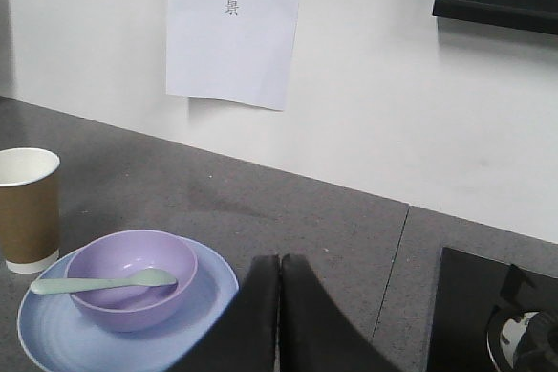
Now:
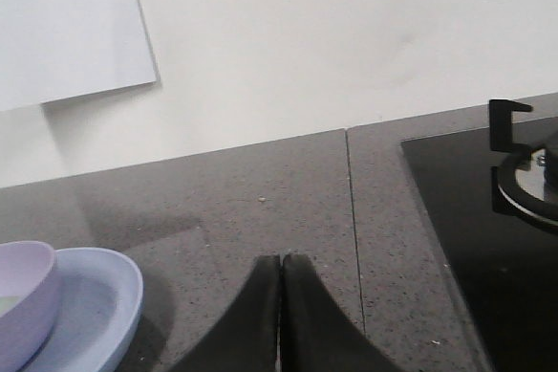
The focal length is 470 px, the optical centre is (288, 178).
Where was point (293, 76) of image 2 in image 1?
[387, 151]
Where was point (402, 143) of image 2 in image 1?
[444, 248]
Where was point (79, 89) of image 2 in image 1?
[227, 96]
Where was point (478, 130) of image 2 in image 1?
[503, 266]
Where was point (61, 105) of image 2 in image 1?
[209, 97]
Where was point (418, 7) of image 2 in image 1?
[506, 146]
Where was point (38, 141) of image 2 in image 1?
[182, 113]
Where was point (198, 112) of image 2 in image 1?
[304, 145]
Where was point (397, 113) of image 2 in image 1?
[454, 211]
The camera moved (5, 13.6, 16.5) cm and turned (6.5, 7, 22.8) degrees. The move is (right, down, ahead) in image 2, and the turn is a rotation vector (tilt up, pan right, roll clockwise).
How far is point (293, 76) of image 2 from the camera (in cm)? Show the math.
Same point in image 1: (387, 151)
Lens distortion: small
Without the rotation = (387, 151) rotated by (-6.5, -7, -22.8) degrees = (322, 179)
Parallax in y = 179 − 76 = 103 px
Pixels from centre = 179 − 178 = 1 px
Depth = (focal length × move down − pixels from centre × move ahead) ÷ parallax = (470 × 13.6 − 1 × 16.5) ÷ 103 = (6392 − 16.5) ÷ 103 = 6375.5 ÷ 103 = 61.9 cm
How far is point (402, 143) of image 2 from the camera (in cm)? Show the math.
Same point in image 1: (444, 248)
Lens distortion: small
Without the rotation = (444, 248) rotated by (-6.5, -7, -22.8) degrees = (410, 245)
Parallax in y = 245 − 143 = 102 px
Pixels from centre = 245 − 178 = 67 px
Depth = (focal length × move down − pixels from centre × move ahead) ÷ parallax = (470 × 13.6 − 67 × 16.5) ÷ 102 = (6392 − 1105.5) ÷ 102 = 5286.5 ÷ 102 = 51.8 cm
